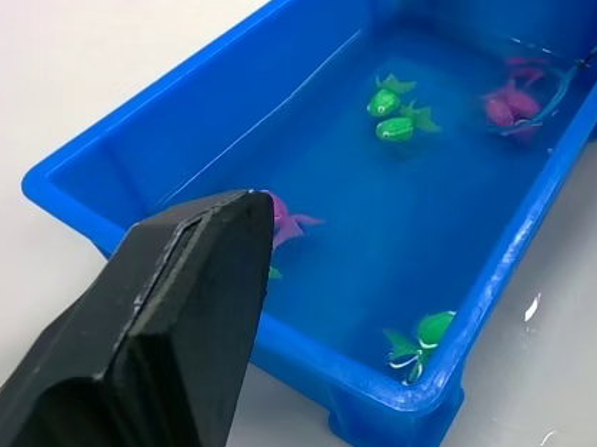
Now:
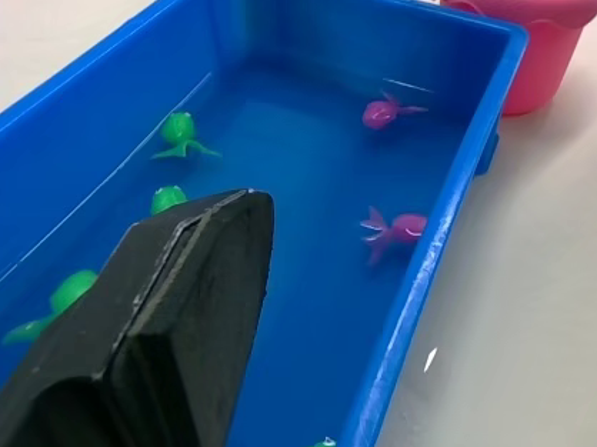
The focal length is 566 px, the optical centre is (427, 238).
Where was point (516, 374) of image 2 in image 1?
out of view
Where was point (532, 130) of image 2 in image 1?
out of view
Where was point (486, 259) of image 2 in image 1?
out of view
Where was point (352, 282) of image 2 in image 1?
[470, 221]
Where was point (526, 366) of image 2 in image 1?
out of view
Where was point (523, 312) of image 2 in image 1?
out of view
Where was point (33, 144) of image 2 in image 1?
[224, 74]
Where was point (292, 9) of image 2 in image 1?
out of view
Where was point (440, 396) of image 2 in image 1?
[539, 331]
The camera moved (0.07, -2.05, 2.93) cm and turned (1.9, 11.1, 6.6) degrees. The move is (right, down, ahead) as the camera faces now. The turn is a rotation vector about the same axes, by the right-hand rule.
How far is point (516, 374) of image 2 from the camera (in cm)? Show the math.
Same point in image 1: out of view, so can't triangulate
Estimated depth ≈ 27.5 cm
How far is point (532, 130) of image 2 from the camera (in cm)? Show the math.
Same point in image 1: out of view, so can't triangulate
Estimated depth ≈ 41.4 cm
